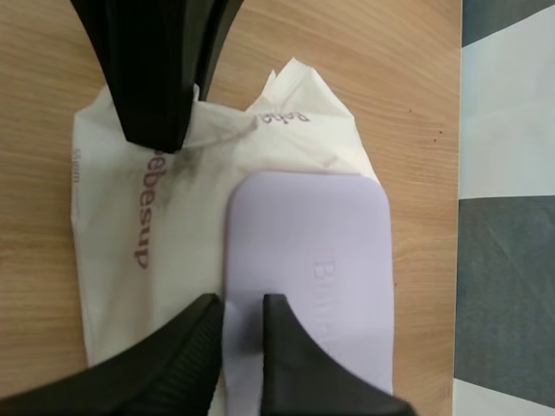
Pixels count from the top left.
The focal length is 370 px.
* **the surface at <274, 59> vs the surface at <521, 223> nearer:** the surface at <274, 59>
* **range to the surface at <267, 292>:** 4.5 in
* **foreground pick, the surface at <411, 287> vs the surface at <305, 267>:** the surface at <305, 267>
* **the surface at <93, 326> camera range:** 5.8 in
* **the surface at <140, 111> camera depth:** 4.9 in
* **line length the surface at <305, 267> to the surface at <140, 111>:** 2.9 in
